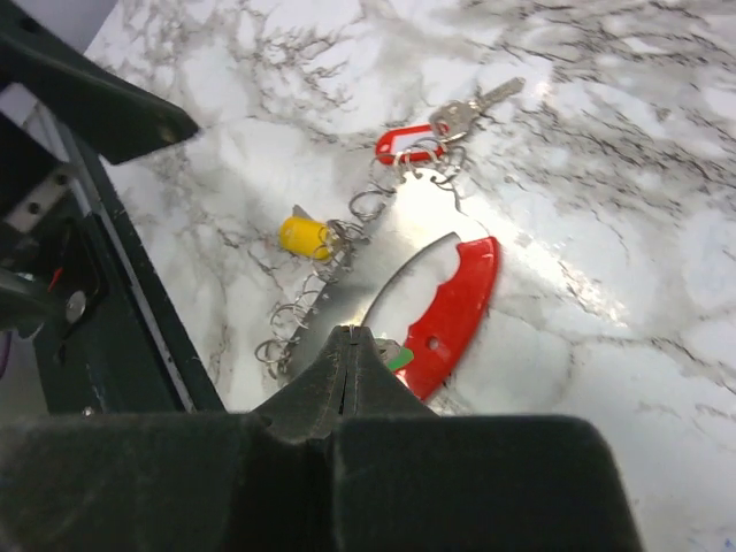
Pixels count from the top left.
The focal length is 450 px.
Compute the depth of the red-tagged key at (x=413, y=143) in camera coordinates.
0.260 metres
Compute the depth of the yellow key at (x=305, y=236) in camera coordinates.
0.280 metres
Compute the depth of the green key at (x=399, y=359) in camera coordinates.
0.226 metres
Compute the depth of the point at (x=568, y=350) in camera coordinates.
0.193 metres
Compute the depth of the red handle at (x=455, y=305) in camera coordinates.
0.218 metres
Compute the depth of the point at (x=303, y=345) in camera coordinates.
0.266 metres
